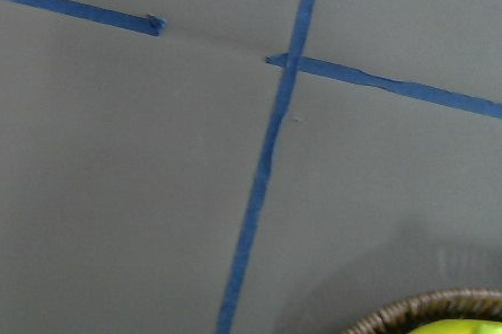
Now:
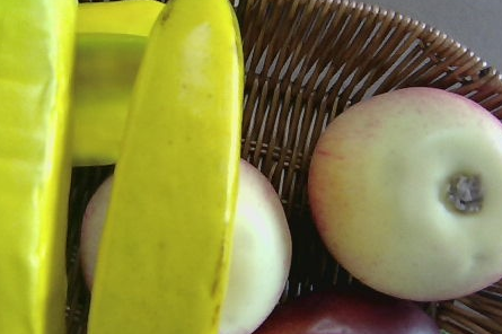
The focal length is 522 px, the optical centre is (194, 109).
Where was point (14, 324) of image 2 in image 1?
out of view
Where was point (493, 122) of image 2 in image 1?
out of view
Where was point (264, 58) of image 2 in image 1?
out of view
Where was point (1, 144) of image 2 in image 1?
out of view
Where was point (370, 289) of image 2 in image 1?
out of view
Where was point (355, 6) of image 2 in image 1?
out of view
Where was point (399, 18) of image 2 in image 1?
out of view
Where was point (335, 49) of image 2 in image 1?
out of view
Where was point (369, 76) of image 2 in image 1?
out of view
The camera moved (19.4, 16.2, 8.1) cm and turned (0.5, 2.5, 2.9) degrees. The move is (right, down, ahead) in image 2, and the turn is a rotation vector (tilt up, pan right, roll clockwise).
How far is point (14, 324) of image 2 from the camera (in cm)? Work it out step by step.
Same point in image 1: out of view, so can't triangulate
Depth by eye ≈ 14.1 cm
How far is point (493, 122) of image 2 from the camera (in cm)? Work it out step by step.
Same point in image 1: out of view, so can't triangulate
Depth by eye ≈ 18.2 cm
